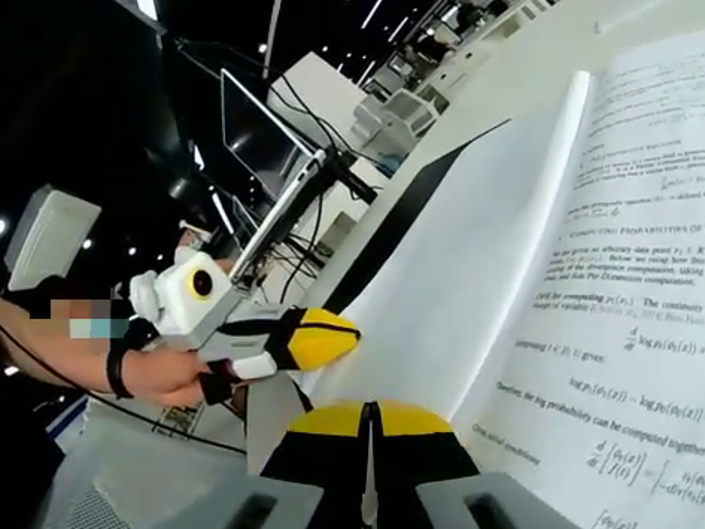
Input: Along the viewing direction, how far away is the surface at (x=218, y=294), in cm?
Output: 25.6 cm.
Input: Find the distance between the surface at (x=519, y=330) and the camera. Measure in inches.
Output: 3.9 in.
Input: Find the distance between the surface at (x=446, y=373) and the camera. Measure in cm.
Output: 11.7 cm.
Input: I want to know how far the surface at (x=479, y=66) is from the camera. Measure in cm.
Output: 199.7 cm.
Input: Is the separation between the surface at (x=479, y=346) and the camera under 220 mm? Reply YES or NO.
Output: YES.
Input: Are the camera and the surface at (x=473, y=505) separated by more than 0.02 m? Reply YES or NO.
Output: YES.
